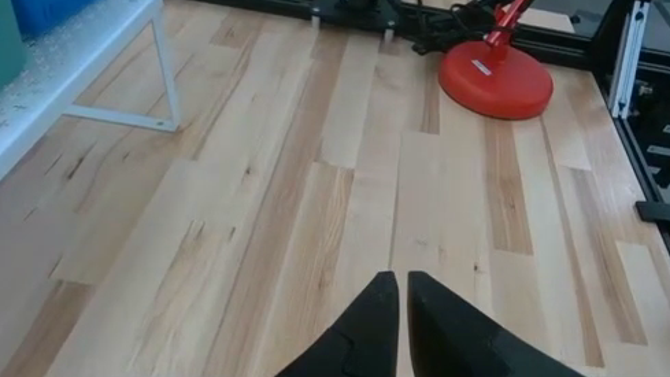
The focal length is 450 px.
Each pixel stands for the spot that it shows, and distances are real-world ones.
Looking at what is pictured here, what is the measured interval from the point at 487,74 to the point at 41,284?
0.521 metres

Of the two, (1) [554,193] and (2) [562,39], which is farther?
(2) [562,39]

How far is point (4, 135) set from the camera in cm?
25.5

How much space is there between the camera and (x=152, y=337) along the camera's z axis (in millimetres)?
322

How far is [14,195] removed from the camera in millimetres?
402

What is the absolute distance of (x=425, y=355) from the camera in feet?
0.276

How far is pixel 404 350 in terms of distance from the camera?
328 millimetres

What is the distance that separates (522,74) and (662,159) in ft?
1.205

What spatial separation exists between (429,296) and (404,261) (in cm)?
30.3

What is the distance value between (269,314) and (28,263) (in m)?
0.192

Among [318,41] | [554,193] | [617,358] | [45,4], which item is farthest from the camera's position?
[318,41]

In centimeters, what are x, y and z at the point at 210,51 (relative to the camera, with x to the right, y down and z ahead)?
(-15.9, -17.5, 59.0)

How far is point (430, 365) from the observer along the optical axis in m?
0.081

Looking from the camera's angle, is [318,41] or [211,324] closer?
[211,324]

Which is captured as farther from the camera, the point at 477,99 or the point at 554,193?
the point at 477,99

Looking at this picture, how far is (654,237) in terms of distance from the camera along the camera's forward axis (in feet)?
1.398

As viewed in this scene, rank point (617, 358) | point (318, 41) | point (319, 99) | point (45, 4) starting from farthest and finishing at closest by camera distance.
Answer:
1. point (318, 41)
2. point (319, 99)
3. point (617, 358)
4. point (45, 4)

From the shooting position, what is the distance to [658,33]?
259.2 centimetres

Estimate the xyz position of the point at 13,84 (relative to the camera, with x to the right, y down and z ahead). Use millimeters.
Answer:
(-197, -63, 287)

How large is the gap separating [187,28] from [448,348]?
645mm

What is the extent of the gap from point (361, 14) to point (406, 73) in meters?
0.120

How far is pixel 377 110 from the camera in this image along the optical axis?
0.534 m

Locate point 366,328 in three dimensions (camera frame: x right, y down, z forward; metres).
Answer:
(0.005, 0.023, 0.072)
